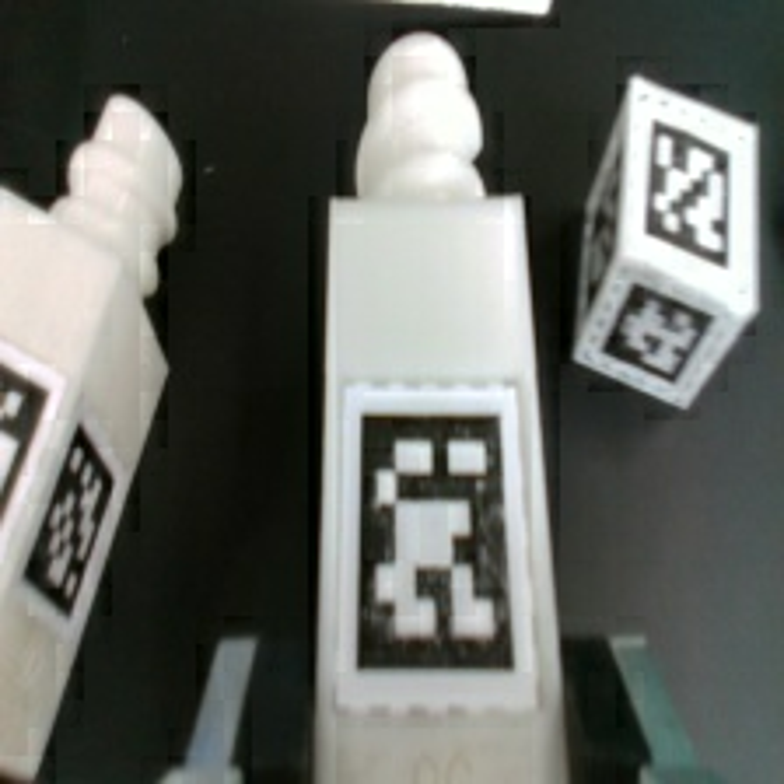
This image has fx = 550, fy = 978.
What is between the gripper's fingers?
A white block with a knobbed end.
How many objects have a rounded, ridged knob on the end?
There are two objects with a rounded, ridged knob.
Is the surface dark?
Yes, it is dark.
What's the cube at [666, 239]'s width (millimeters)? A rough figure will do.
44 mm
